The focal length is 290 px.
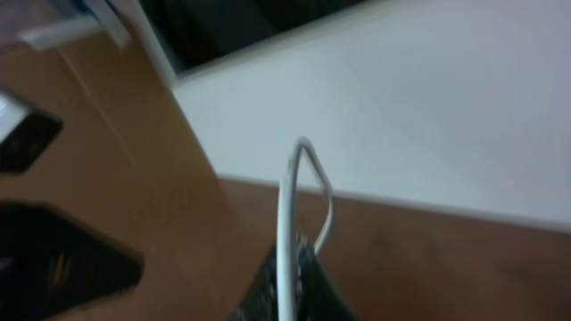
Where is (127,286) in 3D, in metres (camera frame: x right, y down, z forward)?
(-0.092, 0.075, 0.169)

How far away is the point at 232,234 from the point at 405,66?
1.753 feet

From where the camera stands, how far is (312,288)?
6.6 cm

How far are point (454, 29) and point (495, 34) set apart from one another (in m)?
0.046

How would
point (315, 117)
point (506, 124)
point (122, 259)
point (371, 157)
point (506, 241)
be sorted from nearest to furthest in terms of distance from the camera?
point (122, 259), point (506, 124), point (506, 241), point (371, 157), point (315, 117)

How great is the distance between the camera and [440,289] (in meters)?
0.410

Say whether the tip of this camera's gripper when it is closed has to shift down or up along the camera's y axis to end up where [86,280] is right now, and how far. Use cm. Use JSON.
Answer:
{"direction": "down", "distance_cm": 3.3}

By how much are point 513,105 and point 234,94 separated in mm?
587

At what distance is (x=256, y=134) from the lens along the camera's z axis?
78.9 cm

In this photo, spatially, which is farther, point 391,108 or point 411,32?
point 391,108

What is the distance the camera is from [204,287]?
0.594 metres

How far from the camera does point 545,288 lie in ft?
1.189

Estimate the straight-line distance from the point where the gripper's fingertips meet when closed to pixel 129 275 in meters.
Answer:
0.124

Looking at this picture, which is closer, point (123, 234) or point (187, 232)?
point (187, 232)

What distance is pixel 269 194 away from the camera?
32.42 inches

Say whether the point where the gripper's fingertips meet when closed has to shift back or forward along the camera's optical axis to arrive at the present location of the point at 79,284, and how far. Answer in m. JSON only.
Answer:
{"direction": "forward", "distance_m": 0.064}

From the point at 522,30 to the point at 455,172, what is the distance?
0.222m

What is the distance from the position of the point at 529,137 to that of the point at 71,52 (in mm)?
1030

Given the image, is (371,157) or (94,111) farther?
(94,111)

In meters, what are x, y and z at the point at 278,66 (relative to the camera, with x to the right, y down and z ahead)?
(-0.009, -0.196, 0.610)

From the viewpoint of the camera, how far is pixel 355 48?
0.479 m

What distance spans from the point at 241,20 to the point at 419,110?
1.406 ft

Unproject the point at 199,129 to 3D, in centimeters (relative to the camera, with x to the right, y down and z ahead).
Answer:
(-28.7, -10.2, 99.7)

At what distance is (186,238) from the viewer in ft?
2.585

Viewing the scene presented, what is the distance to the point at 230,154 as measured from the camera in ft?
3.100

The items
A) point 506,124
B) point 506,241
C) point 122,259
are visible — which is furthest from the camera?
point 506,241

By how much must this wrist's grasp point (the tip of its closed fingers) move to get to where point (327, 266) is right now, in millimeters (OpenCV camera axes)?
(82, 159, 429)
